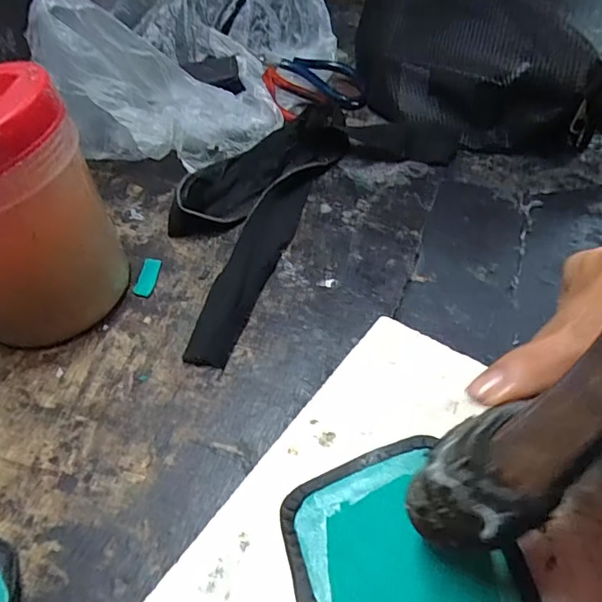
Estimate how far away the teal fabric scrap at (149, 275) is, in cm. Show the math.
Edge pixels: (155, 259), (140, 297)
True span ≈ 3.0 cm
Apparent span = √((155 − 140)² + (297 − 259)²) = 41 px
Focal length ≈ 490 px
Distance = focal length × true span ÷ apparent span = 490 × 3.0 ÷ 41 = 35.9 cm
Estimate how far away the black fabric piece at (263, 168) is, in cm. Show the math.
Edge pixels: (167, 225), (345, 125)
True span ≈ 17.5 cm
Apparent span = √((345 − 167)² + (225 − 125)²) = 204 px
Distance = focal length × true span ÷ apparent span = 490 × 17.5 ÷ 204 = 42.0 cm
